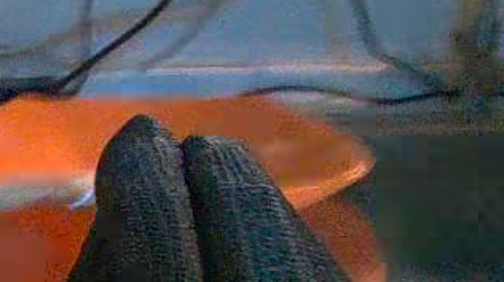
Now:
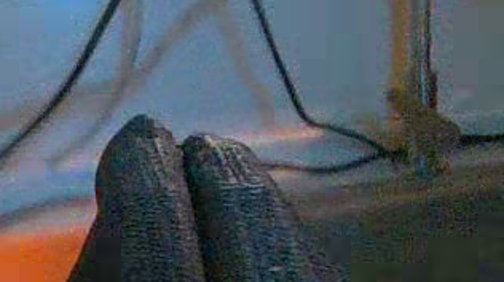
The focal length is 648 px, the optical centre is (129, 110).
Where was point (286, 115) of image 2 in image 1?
[356, 48]
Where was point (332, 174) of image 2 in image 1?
[389, 105]
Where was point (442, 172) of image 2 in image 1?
[493, 111]
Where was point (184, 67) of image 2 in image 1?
out of view
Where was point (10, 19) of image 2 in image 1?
out of view
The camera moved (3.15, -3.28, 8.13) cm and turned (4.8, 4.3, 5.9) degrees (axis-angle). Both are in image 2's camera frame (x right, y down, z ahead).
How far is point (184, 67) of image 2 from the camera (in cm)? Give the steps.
Match in image 1: out of view, so can't triangulate
Depth by eye ≈ 55.7 cm
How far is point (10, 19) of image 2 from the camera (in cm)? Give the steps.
Match in image 1: out of view, so can't triangulate
Depth by eye ≈ 51.9 cm
